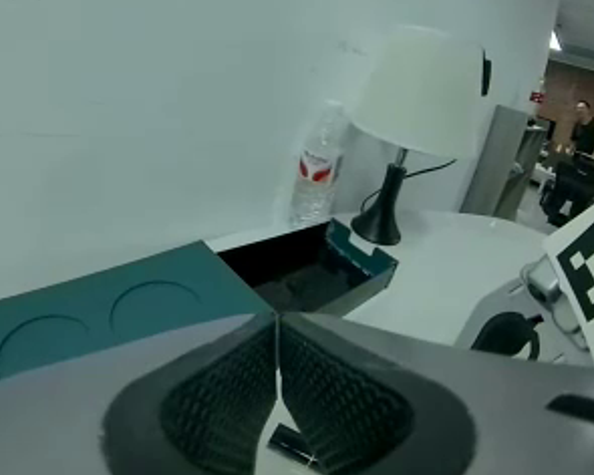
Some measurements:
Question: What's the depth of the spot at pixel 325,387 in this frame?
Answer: 0.085 m.

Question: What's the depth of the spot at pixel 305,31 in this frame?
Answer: 0.358 m.

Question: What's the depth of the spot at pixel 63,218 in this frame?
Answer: 0.298 m.

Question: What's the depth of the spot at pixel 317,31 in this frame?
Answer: 0.370 m.

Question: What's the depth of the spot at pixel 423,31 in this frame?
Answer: 0.334 m.

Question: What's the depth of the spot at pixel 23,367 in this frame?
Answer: 0.170 m.

